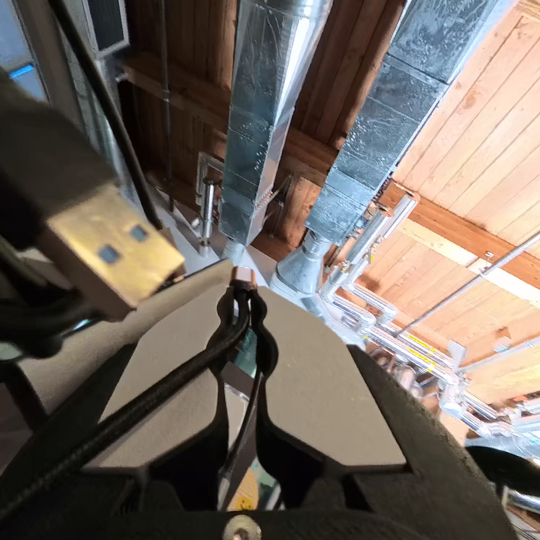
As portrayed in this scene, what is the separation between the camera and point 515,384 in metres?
2.630

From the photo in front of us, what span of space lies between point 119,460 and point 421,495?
0.057 meters

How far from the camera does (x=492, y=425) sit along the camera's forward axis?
267.7 cm

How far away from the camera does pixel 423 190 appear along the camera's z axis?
2.657 metres

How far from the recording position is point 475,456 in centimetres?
171.2

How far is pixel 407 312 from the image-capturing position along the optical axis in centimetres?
354.5

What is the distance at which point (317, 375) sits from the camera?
0.083 metres

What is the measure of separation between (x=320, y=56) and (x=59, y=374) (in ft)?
9.092

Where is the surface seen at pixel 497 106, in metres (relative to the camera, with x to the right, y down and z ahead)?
(1.298, -0.907, 2.135)

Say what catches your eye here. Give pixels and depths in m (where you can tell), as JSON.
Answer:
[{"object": "large metal plug", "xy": [116, 249], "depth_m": 0.070}, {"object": "braided black usb-c cable", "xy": [156, 395]}]

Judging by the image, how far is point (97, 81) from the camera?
0.539 ft

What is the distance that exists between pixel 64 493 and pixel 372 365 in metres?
0.074

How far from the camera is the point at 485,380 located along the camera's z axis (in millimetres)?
2825

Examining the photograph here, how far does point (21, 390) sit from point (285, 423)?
0.229ft

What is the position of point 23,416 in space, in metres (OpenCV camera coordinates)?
(-0.068, 0.041, 0.082)
